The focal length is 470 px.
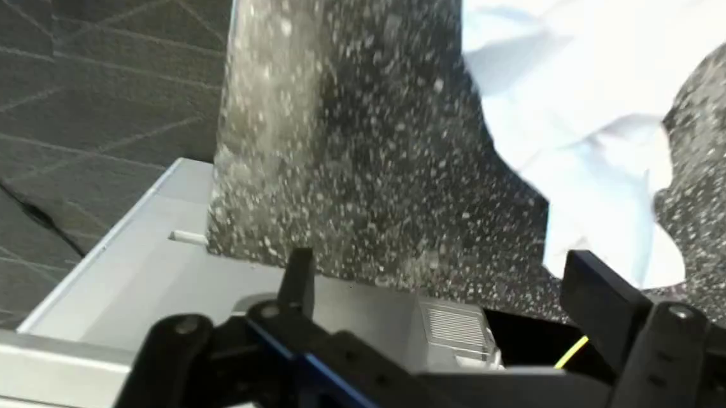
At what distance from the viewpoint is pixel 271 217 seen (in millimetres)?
243

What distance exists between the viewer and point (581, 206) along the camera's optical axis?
0.193 metres

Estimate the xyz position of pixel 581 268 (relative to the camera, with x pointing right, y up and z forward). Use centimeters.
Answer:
(7.0, -2.1, 15.1)

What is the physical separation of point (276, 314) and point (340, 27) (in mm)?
137

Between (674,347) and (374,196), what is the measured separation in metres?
0.156

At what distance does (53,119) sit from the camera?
3.654ft

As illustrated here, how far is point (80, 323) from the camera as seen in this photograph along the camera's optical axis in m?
0.589

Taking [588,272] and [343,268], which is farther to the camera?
[343,268]

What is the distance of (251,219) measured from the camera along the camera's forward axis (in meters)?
0.243

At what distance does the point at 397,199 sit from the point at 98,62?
1074mm

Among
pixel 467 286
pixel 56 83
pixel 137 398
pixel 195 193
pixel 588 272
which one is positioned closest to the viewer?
pixel 137 398

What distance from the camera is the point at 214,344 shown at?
106mm

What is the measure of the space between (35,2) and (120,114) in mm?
279

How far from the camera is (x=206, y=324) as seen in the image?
10.7 centimetres

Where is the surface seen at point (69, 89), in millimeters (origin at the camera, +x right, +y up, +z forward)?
(-689, 270, 1081)

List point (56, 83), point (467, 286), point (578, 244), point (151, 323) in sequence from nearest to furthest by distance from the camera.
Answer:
point (578, 244)
point (467, 286)
point (151, 323)
point (56, 83)

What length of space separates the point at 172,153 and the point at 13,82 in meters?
0.385

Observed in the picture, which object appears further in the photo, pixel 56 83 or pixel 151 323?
pixel 56 83

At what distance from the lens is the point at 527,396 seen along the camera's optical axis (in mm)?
90

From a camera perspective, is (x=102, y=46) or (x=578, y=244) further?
(x=102, y=46)

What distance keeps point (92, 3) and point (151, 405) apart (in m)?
1.162

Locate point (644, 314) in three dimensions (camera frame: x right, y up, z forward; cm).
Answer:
(7.4, -2.9, 12.5)

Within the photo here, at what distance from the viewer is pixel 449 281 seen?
0.864 ft
